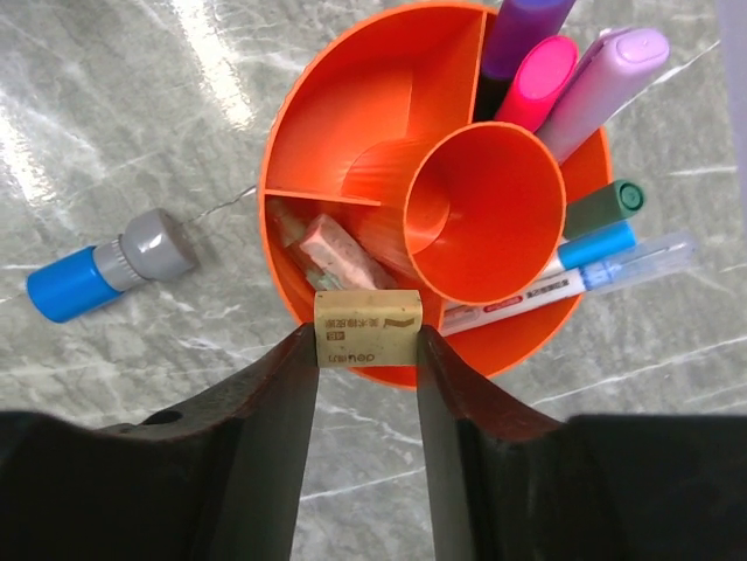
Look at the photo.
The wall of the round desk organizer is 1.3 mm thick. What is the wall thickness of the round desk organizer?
The wall of the round desk organizer is 1.3 mm thick.
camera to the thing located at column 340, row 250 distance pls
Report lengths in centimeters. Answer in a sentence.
The camera is separated from the thing located at column 340, row 250 by 20.4cm.
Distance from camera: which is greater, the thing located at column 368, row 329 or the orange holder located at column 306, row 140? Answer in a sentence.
When the thing located at column 368, row 329 and the orange holder located at column 306, row 140 are compared by camera distance, the farther is the orange holder.
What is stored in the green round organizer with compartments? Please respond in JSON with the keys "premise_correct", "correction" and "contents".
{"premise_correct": false, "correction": "The round organizer is orange, not green.", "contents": "pens and markers, among other small items"}
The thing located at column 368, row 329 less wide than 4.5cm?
Yes
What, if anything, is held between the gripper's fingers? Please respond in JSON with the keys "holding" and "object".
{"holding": true, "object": "small tan rectangular block with dark markings"}
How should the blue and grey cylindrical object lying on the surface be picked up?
Grip across its narrow width, gently.
